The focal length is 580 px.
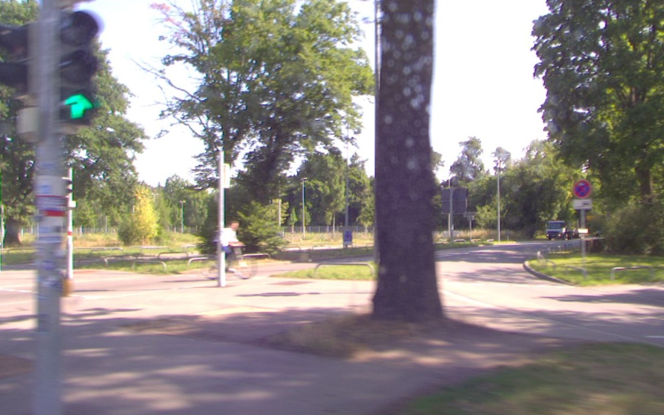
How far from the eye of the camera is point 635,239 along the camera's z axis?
29.9m

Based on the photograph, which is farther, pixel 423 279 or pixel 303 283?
pixel 303 283

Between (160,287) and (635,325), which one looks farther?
(160,287)

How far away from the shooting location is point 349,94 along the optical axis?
2564 cm

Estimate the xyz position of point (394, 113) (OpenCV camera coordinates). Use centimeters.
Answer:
(84, -121, 776)

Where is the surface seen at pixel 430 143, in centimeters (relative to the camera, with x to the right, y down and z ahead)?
(136, -84, 792)

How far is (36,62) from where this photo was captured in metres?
4.63

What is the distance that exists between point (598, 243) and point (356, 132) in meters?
18.6

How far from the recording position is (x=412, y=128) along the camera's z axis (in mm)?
7740

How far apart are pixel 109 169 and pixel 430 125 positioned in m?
42.6

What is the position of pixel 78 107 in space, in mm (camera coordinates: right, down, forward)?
(-1844, -702, 4358)

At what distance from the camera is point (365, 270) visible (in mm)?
18923

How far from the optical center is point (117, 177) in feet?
156

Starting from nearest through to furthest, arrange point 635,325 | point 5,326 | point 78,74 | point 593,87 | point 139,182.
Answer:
point 78,74 < point 5,326 < point 635,325 < point 593,87 < point 139,182

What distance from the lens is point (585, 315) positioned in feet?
34.8

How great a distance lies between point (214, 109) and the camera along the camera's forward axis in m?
27.5

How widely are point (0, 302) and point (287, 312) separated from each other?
676 cm

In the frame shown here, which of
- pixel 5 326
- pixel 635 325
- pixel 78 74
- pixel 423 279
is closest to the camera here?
pixel 78 74

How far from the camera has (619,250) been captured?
31788mm

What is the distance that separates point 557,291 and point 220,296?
29.2 feet

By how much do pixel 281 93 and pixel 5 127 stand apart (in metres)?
29.9

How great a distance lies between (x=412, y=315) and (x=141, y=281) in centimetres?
1237

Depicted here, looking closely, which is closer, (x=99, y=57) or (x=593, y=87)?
(x=99, y=57)
